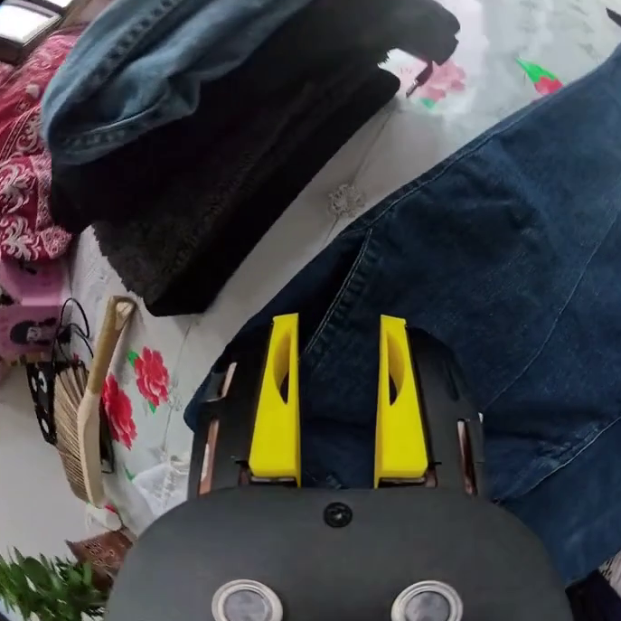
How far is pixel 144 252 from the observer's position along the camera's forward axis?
210mm

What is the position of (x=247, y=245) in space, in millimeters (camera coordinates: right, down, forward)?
(-69, -69, 267)

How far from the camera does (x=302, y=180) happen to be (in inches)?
9.73

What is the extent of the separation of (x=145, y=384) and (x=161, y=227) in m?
0.270

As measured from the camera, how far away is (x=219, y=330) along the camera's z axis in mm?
290

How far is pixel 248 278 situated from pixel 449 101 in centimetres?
30.0

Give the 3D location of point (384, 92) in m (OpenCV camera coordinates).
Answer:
(0.070, -0.235, 0.206)

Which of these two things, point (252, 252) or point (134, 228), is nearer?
point (134, 228)

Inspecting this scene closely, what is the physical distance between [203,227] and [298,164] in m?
0.110

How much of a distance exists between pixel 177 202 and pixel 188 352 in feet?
0.622

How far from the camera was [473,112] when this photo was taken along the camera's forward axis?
186 mm

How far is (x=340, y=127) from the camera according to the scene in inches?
8.66

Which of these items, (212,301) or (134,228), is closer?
(134,228)

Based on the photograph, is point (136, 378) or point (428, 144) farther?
point (136, 378)

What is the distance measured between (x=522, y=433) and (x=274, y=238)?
0.313 m

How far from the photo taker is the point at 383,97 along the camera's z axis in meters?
0.211

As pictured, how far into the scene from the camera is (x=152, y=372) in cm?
34.1

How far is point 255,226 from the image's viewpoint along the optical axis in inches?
10.11

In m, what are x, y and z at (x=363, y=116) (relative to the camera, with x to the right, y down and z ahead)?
(0.049, -0.207, 0.221)

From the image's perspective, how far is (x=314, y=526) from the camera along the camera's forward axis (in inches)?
1.71

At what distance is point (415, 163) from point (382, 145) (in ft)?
0.130
